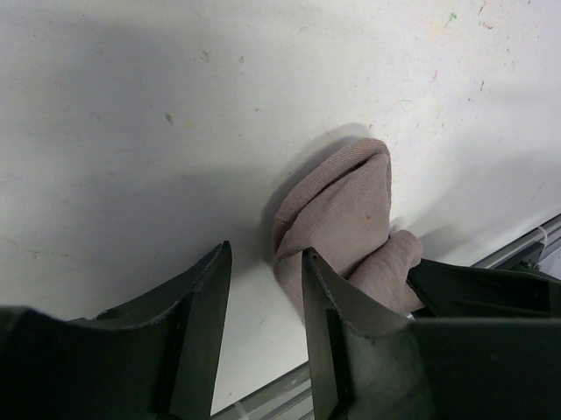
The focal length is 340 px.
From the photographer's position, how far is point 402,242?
216mm

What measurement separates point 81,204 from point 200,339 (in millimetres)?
58

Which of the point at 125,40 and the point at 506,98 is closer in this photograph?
the point at 125,40

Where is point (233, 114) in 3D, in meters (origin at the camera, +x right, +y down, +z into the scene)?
(-0.017, -0.037, 0.130)

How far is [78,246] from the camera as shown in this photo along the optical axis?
0.114 m

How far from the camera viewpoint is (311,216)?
0.534 feet

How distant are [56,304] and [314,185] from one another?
11.2 cm

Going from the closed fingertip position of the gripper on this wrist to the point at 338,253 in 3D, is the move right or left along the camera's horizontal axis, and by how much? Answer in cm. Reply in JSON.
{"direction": "right", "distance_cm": 3.9}

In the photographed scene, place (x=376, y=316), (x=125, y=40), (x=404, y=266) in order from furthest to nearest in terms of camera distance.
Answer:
(x=404, y=266)
(x=125, y=40)
(x=376, y=316)

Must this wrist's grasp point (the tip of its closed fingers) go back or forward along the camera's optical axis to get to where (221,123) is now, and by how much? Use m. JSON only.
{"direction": "back", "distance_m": 0.021}

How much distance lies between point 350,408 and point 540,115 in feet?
1.230

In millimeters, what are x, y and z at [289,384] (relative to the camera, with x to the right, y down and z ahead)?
(7, 116, 229)

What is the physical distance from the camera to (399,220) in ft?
0.774

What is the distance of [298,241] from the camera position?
16.3cm

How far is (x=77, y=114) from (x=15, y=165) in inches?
0.87

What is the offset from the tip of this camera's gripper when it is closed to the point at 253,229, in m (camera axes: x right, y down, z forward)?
(-0.006, -0.010, 0.009)

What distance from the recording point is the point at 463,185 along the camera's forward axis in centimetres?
27.8

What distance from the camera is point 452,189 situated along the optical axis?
0.882 ft

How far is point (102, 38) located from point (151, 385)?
0.092m

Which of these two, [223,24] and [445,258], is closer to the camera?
[223,24]

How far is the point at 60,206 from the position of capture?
106mm

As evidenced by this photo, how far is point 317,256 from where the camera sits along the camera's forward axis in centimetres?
12.7

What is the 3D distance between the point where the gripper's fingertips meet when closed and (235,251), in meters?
0.016

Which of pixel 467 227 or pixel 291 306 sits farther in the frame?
pixel 467 227

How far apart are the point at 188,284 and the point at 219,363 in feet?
0.336

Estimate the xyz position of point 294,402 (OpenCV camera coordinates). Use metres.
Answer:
(0.010, 0.134, 0.240)

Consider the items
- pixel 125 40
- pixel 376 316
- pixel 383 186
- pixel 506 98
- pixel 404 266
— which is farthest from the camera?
pixel 506 98
